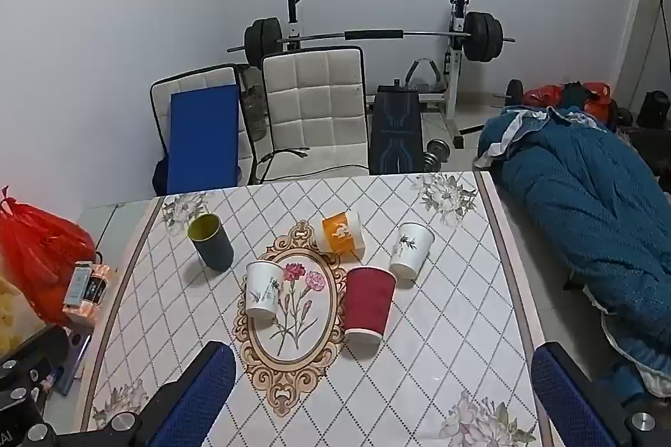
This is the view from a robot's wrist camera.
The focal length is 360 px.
Input: Quick one: the red ribbed cup near column 367, row 304 narrower than 32mm?
Output: no
Input: To get to the white cup near column 263, row 288, must the red ribbed cup near column 367, row 304 move right or left in the picture?
Output: left
Input: To place the dark cup near column 211, row 241 at the orange cup near column 341, row 230, which direction across the image would it travel, left or right?
Output: right
Input: Compared to the red ribbed cup near column 367, row 304, is the orange cup near column 341, row 230 down or up on screen?
Output: up
